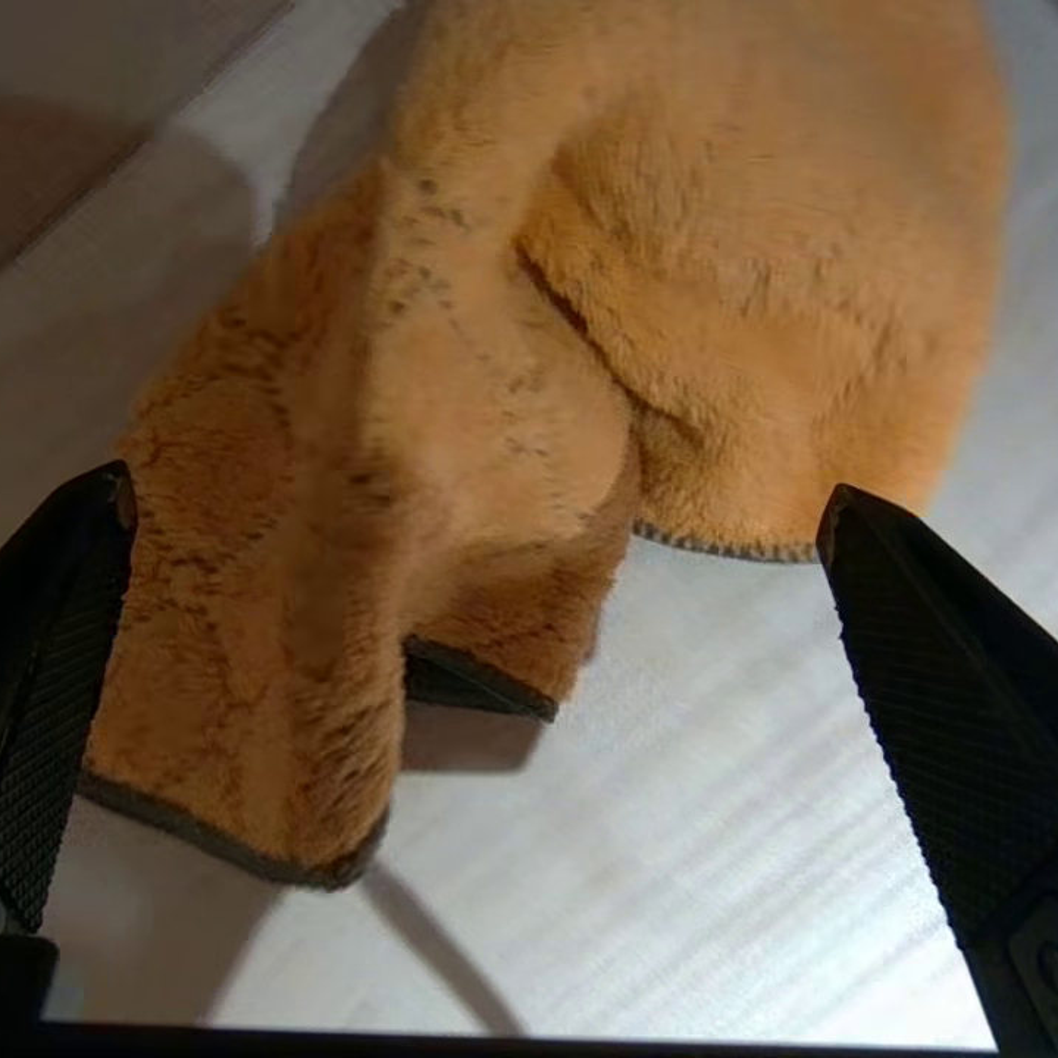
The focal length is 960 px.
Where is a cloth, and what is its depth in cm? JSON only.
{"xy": [566, 338], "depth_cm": 15.4}
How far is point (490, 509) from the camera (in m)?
0.141
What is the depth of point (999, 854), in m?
0.086
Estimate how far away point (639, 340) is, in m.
0.154
